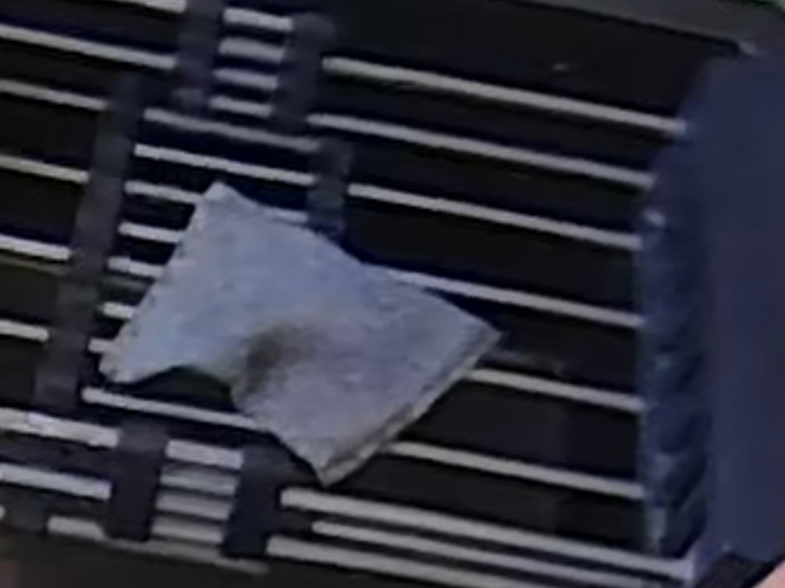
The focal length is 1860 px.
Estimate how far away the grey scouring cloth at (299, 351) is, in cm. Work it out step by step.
Opposite edges: (159, 273), (426, 412)
Physical size ≈ 10.2 cm
Size in the image = √((426 − 159)² + (412 − 273)²) = 301 px
Distance = focal length × physical size ÷ size in the image = 1860 × 10.2 ÷ 301 = 63.0 cm
